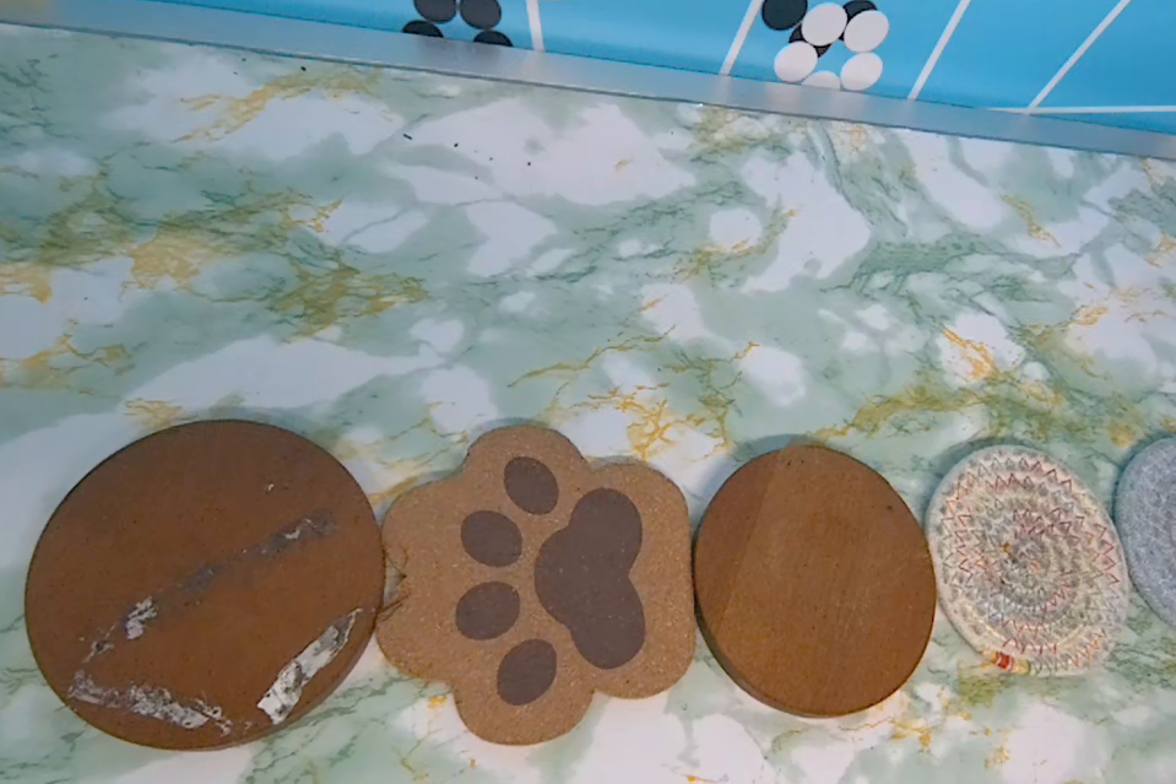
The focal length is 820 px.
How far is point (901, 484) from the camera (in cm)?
39.1
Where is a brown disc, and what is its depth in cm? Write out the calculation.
Location: (205, 566)
Edge pixels: (204, 422), (204, 747)
Apparent span = 747 - 422 = 325 px
True span ≈ 11.0 cm
Depth = focal length * true span / apparent span = 820 * 11.0 / 325 = 27.8 cm
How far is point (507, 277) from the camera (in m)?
0.371
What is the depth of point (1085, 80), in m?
0.518
